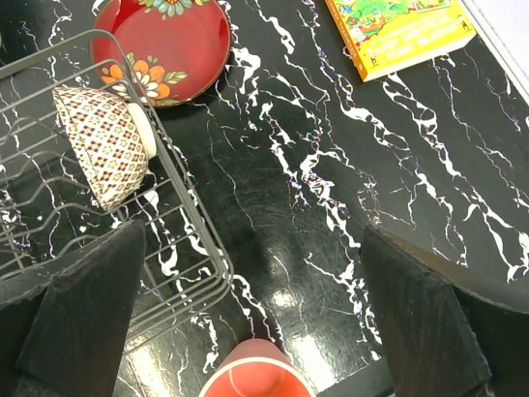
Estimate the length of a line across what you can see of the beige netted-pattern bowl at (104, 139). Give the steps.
Physical size ≈ 9.1 cm
Opposite edges: (90, 88), (134, 190)
Size in pixels = √((134 − 90)² + (190 − 88)²) = 111 px
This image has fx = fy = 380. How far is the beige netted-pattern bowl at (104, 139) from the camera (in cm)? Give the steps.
Depth = focal length × physical size ÷ size in pixels = 380 × 9.1 ÷ 111 = 31.2 cm
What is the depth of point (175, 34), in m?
0.434
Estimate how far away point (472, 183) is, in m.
0.409
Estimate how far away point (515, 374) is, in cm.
6.1
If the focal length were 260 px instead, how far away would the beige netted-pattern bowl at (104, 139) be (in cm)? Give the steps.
Depth = focal length × physical size ÷ size in pixels = 260 × 9.1 ÷ 111 = 21.3 cm
